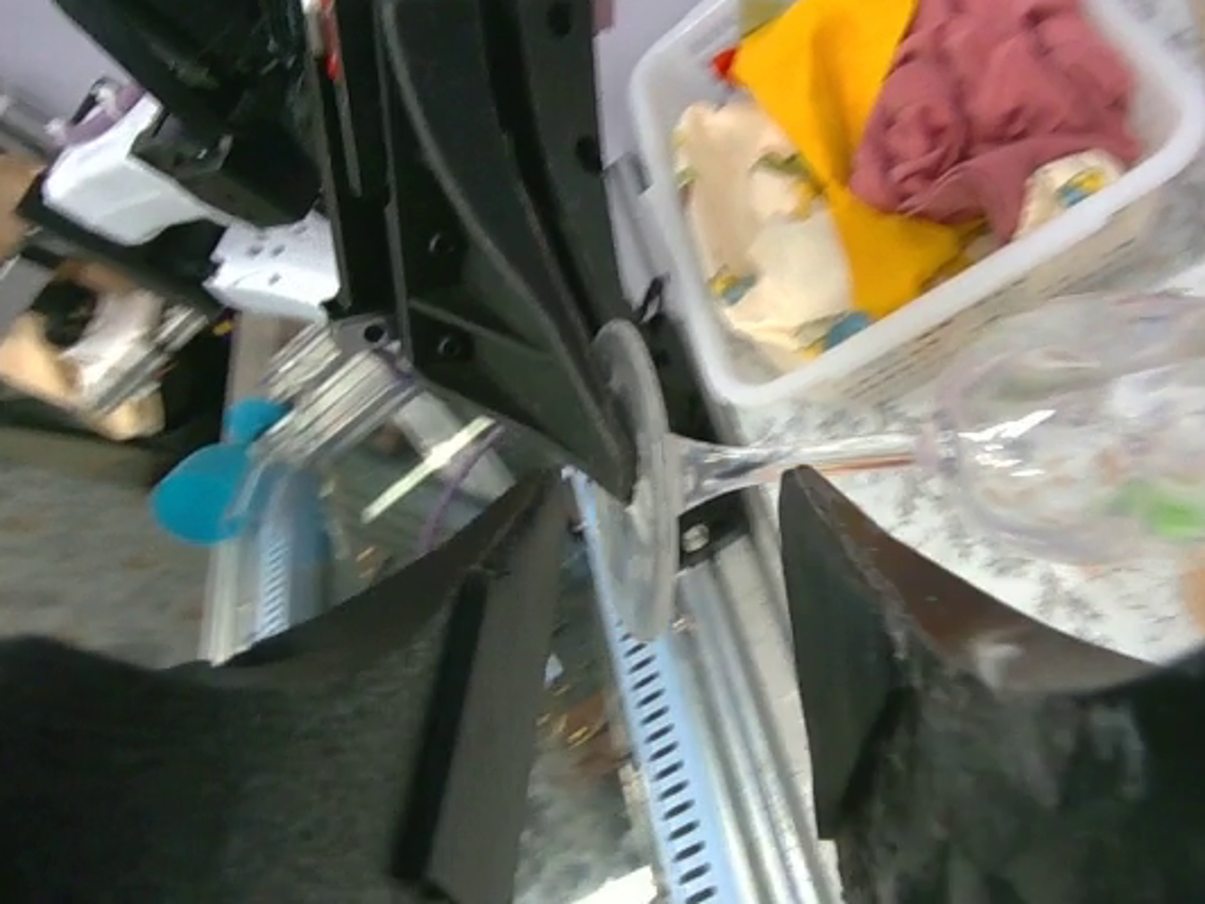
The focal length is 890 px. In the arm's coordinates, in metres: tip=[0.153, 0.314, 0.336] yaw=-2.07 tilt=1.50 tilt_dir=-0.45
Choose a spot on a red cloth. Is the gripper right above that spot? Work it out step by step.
Red cloth: at (1002, 87)
Spot straight below the gripper: (1135, 781)
Offset right in the picture ≈ 0.046 m (measured parallel to the ground, though from here the point appears left of the landing spot)
Offset up in the picture ≈ 0.295 m
Picture right, in the arm's axes = (cos(yaw), sin(yaw)) = (cos(-2.07), sin(-2.07)) = (-0.479, -0.878)
Picture up, in the arm's axes = (-sin(yaw), cos(yaw)) = (0.878, -0.479)
Move = offset right × picture right + offset up × picture up = 0.046 × (-0.479, -0.878) + 0.295 × (0.878, -0.479) = (0.237, -0.182) m
New position = tip + move = (0.153, 0.314) + (0.237, -0.182) = (0.390, 0.132) m
Length of the move = √(0.237² + (-0.182)²) = 0.299 m
Lined up (within 0.02 m)? 0.299 ≥ 0.02, so no
